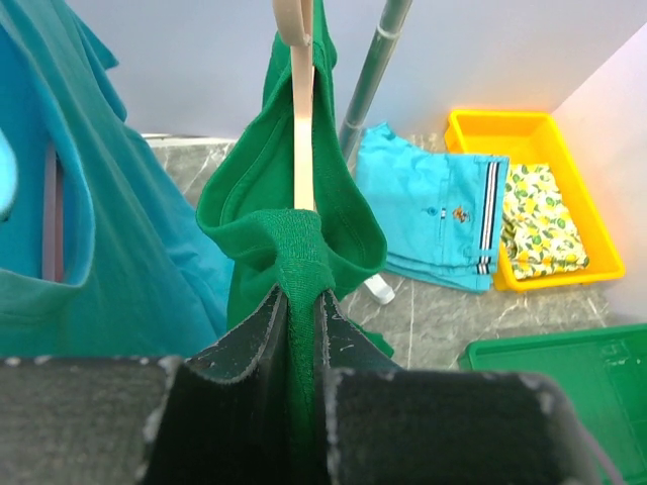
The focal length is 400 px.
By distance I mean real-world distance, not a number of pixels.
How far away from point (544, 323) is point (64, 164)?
0.74m

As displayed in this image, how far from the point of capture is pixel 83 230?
0.803 ft

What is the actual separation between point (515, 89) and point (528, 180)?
181 millimetres

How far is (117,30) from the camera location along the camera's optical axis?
0.52m

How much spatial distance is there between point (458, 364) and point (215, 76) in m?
0.59

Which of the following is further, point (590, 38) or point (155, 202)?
point (590, 38)

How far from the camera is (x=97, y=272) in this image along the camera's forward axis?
30.8cm

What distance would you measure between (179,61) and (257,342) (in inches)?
23.69

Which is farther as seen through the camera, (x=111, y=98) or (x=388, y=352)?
(x=388, y=352)

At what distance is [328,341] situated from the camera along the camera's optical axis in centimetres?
8.9

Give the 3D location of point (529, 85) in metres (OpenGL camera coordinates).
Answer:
(0.399, 0.308, -0.755)

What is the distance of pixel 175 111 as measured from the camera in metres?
0.66

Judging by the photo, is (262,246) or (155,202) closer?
(262,246)

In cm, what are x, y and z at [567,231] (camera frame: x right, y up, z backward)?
(47.2, 2.5, -75.4)

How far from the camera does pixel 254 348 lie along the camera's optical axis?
85mm

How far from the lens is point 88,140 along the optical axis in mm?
312

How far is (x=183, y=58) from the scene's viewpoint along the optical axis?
574 mm

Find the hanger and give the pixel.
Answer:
[303,136]
